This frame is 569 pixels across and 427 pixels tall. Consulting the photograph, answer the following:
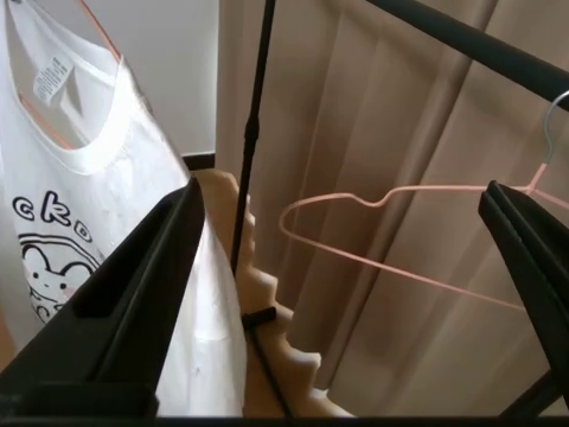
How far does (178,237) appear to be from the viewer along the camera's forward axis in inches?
5.95

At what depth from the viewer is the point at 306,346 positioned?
1337 mm

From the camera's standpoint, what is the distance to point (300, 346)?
4.428 ft

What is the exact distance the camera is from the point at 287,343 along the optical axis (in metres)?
1.39

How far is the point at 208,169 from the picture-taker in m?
2.08

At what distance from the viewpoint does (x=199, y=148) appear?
199.9 centimetres

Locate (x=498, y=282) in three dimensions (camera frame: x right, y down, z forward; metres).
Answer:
(0.362, 0.118, 0.616)

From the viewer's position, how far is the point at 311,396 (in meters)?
1.24

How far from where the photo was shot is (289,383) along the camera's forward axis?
1.27m

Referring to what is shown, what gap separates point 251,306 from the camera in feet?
4.88

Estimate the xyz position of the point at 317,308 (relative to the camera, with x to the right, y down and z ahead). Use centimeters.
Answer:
(10.8, 31.0, 123.4)
